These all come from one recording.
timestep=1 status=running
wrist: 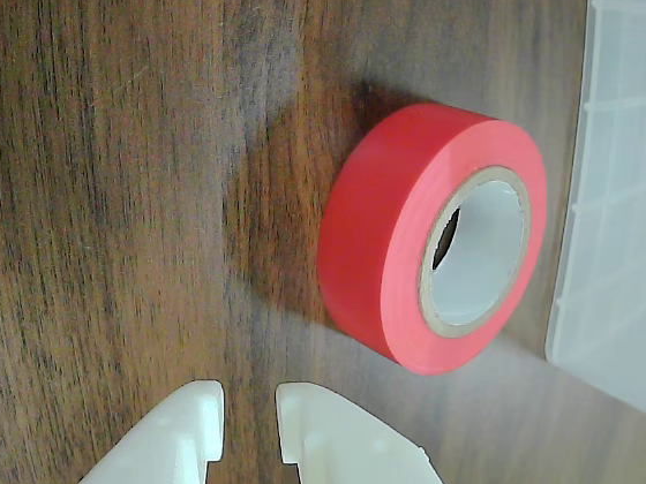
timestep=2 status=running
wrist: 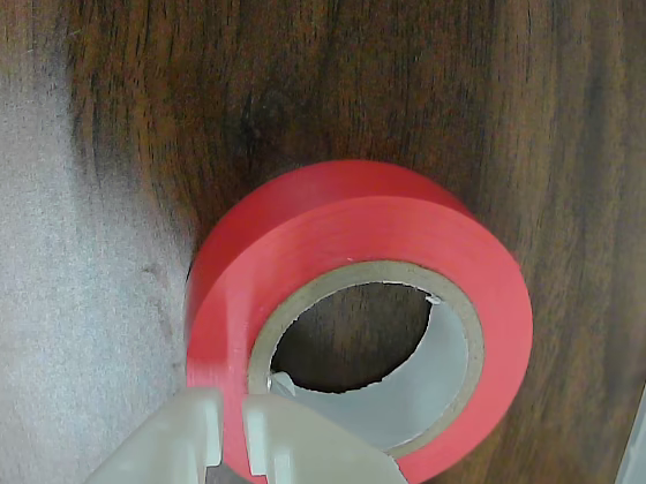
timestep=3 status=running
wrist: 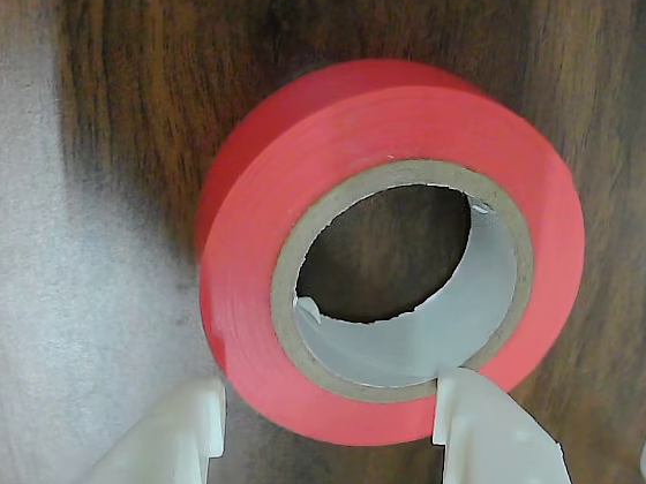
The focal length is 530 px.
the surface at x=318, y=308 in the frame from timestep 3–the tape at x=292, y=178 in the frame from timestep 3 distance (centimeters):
4.1
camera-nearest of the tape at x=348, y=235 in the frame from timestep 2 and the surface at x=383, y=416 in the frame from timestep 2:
tape at x=348, y=235 in the frame from timestep 2
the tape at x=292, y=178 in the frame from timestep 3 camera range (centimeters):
7.6
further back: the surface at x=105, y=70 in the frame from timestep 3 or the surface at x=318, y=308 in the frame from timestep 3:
surface at x=318, y=308 in the frame from timestep 3
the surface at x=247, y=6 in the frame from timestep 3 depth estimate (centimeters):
8.0
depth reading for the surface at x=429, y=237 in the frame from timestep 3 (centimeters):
10.7
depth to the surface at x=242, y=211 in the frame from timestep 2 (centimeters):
9.8
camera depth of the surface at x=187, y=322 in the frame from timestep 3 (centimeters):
10.6
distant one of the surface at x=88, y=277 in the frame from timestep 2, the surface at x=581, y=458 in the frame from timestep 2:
surface at x=581, y=458 in the frame from timestep 2
